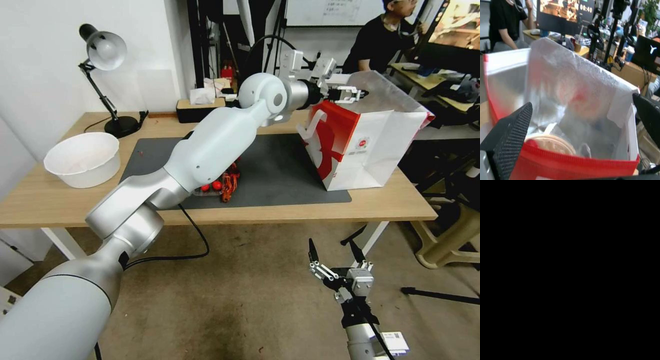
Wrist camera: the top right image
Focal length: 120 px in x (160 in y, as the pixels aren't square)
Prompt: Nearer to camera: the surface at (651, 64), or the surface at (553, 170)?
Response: the surface at (553, 170)

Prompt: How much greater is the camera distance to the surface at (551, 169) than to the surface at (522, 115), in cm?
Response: ~3 centimetres

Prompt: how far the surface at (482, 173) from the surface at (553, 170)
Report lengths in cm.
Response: ~8 centimetres

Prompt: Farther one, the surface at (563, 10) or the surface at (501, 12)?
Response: the surface at (501, 12)

